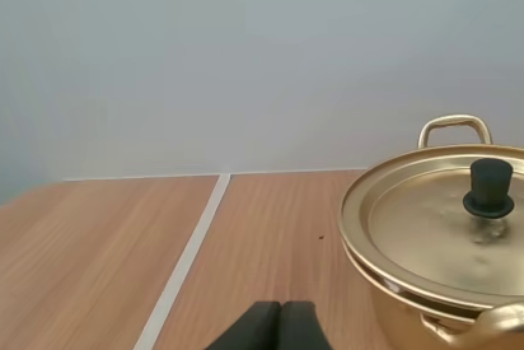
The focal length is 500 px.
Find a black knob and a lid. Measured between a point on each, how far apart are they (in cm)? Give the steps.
Black knob: pixel (489, 200), depth ~ 26.9 cm
Lid: pixel (483, 225), depth ~ 26.4 cm
Gap in the image plane ~ 1.4 cm
Depth gap = 26.9 - 26.4 = 0.5 cm
Total distance = sqrt(gap in the image plane**2 + depth gap**2) = sqrt(1.4**2 + 0.5**2) = 1.5 cm
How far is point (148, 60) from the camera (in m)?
0.450
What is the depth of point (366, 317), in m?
0.318
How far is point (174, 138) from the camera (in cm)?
49.2
